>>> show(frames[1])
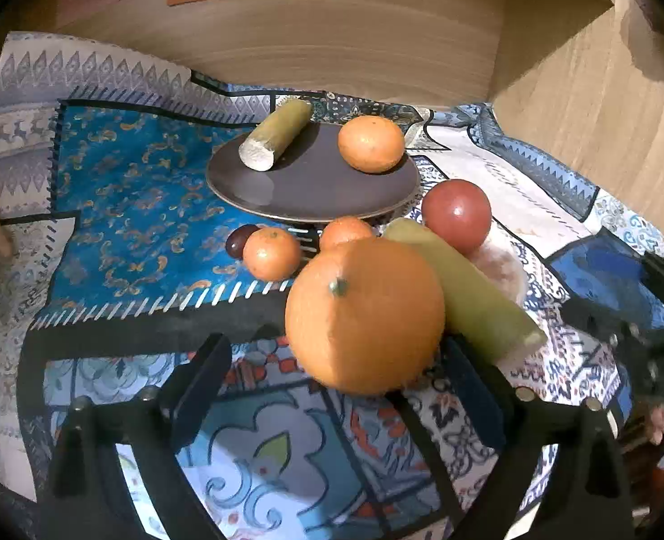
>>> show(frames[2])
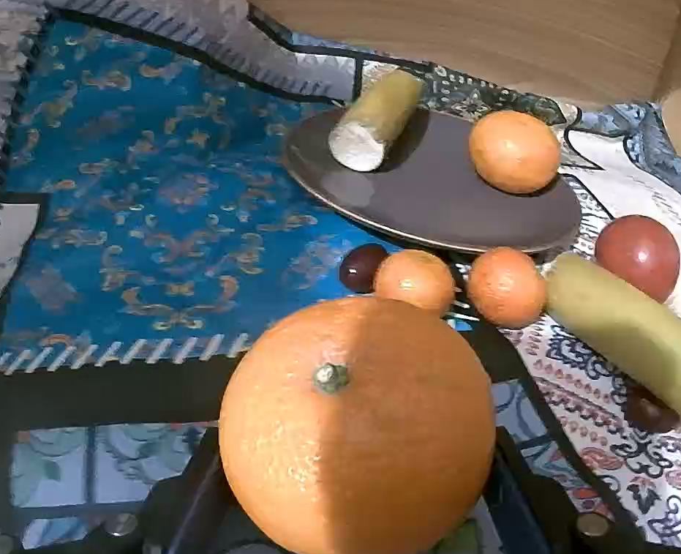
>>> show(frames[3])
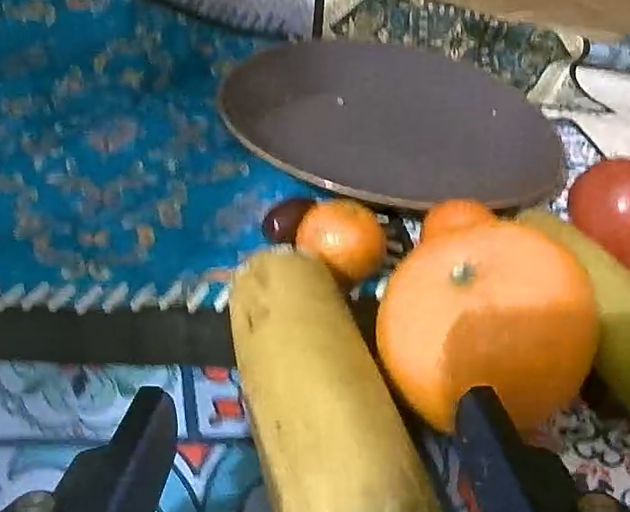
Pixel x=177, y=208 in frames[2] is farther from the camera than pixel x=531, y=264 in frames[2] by 4.7 centimetres.
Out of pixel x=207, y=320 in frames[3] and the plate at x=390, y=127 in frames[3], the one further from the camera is the plate at x=390, y=127 in frames[3].
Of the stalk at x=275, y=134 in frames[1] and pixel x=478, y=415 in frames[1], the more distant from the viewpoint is the stalk at x=275, y=134 in frames[1].
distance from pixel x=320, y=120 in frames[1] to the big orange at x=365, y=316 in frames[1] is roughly 33.1 centimetres
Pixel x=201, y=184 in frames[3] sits 25.7 centimetres from the camera.
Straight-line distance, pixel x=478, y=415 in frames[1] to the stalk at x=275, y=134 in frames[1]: 25.2 centimetres.
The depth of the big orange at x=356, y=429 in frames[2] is 7.8 centimetres.
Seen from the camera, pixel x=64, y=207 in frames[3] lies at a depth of 23.6 centimetres.
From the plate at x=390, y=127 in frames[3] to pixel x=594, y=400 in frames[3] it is 19.4 centimetres.
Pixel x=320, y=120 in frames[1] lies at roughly 33.7 centimetres from the camera.
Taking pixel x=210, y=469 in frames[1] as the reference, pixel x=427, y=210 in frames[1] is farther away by 8.0 centimetres.
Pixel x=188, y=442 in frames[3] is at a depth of 14.5 centimetres.
